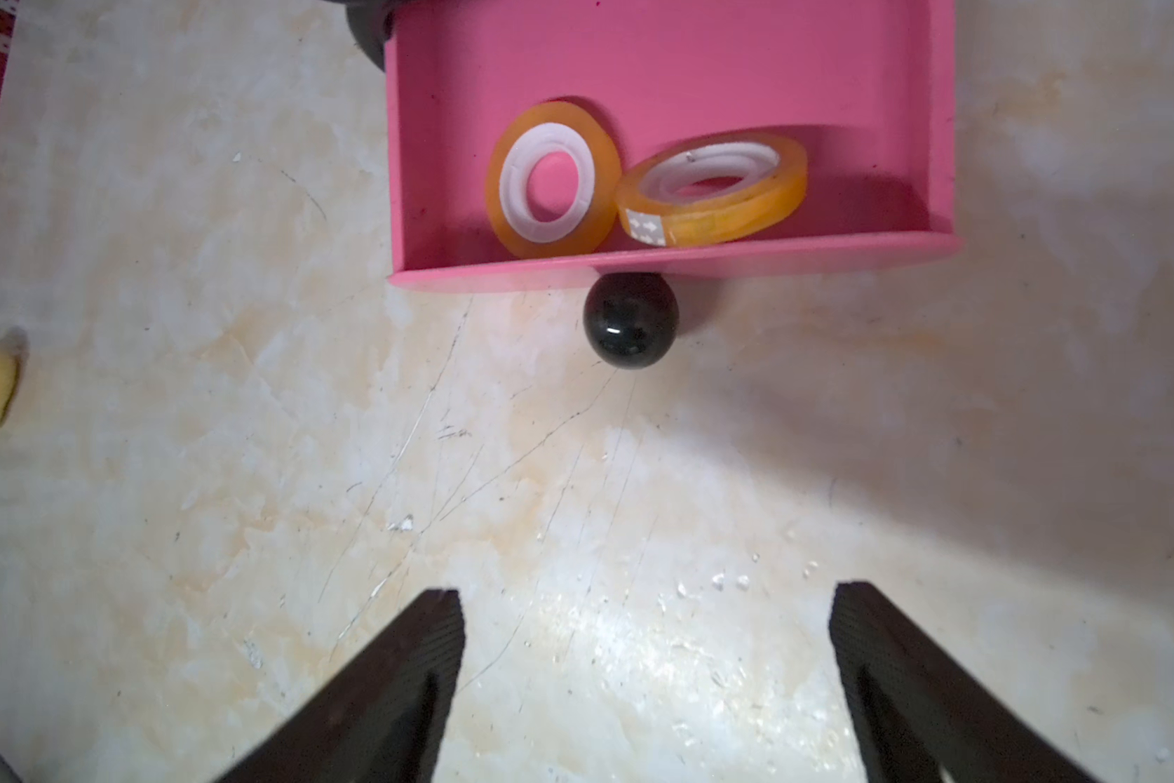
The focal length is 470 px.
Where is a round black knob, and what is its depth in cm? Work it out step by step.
Position in the image: (629, 304)
Edge pixels: (583, 320), (677, 320)
Size in the image = 677 − 583 = 94 px
True size ≈ 2.9 cm
Distance = focal length × true size ÷ size in the image = 470 × 2.9 ÷ 94 = 14.5 cm
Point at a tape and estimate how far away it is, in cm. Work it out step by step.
Position in the image: (666, 217)
Edge pixels: (618, 205), (807, 174)
Size in the image = √((807 − 618)² + (205 − 174)²) = 192 px
True size ≈ 5.0 cm
Distance = focal length × true size ÷ size in the image = 470 × 5.0 ÷ 192 = 12.2 cm
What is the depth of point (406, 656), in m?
0.08
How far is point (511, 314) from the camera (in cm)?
19.8
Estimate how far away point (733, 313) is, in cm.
16.5
